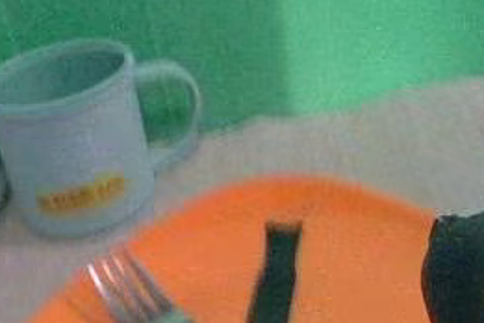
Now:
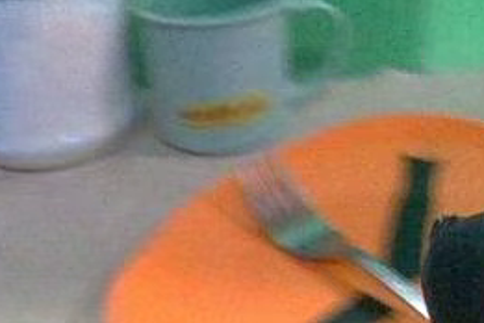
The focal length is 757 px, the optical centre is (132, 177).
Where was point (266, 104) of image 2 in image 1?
[129, 178]
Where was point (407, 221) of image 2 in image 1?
[268, 307]
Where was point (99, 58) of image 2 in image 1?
out of view
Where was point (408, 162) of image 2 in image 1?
[271, 231]
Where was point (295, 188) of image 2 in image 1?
[154, 277]
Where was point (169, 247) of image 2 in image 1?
out of view
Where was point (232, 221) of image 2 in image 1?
out of view
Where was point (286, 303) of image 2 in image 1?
out of view
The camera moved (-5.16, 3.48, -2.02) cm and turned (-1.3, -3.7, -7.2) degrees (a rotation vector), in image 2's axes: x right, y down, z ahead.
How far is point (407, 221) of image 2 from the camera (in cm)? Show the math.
Same point in image 1: (268, 307)
Lens distortion: small
Corrected for the turn = (268, 307) rotated by (1.3, 3.7, 7.2) degrees = (302, 310)
Disparity in x = 302 - 407 = -105 px
Pixels from centre = 302 - 132 = 170 px
Depth = (focal length * move right - pixels from centre * move ahead) / disparity = (757 * (-5.16) - 170 * (-2.02)) / (-105) = (-3906.12 - (-343.4)) / (-105) = -3562.72 / (-105) = 33.9 cm
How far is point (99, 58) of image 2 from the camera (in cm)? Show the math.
Same point in image 1: out of view, so can't triangulate
Estimated depth ≈ 41.5 cm
